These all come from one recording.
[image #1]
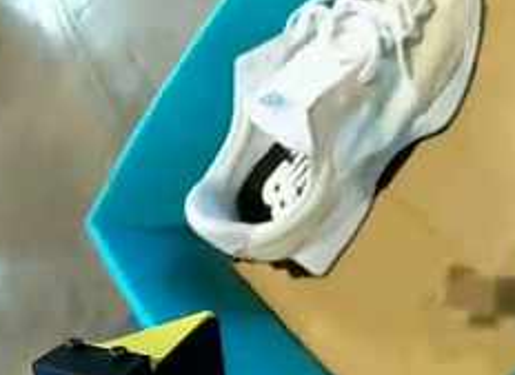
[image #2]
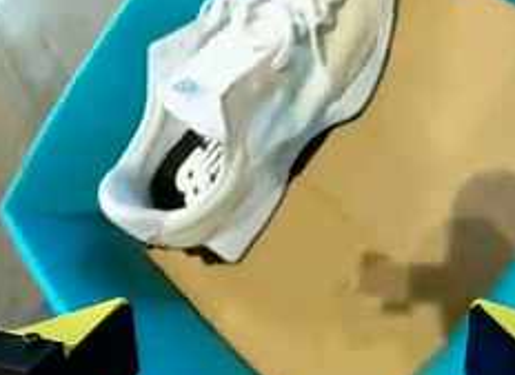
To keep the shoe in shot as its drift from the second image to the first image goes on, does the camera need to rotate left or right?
right

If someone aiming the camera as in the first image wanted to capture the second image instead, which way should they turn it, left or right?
right

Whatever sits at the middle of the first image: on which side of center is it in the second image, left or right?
left

